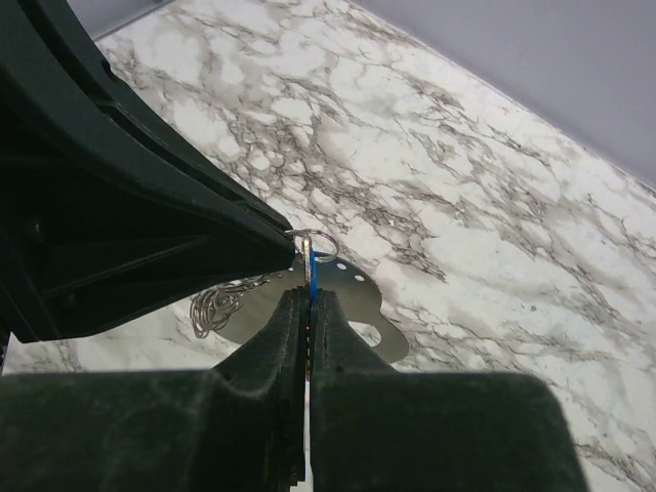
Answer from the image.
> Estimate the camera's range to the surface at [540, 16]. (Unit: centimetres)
It's about 51.7 centimetres away.
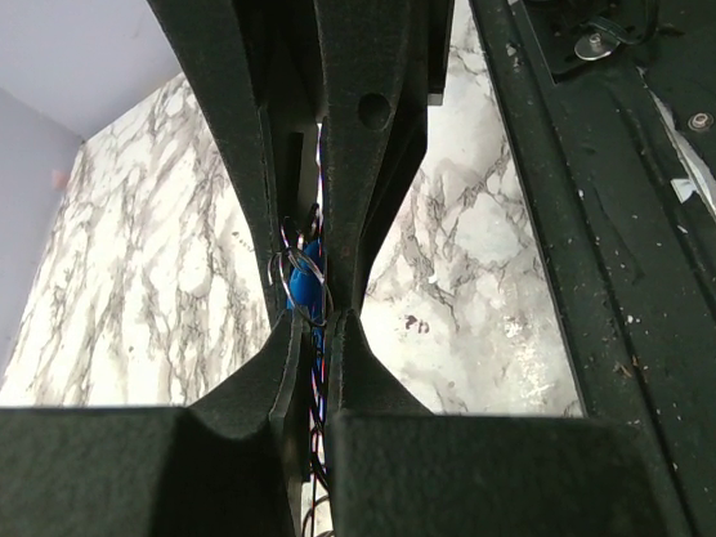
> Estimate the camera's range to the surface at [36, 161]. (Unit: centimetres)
It's about 82.2 centimetres away.
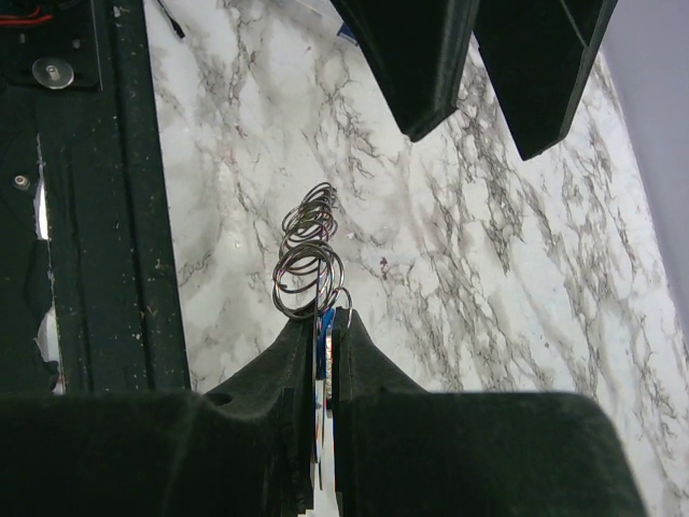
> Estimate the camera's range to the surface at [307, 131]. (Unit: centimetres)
It's about 45.2 centimetres away.
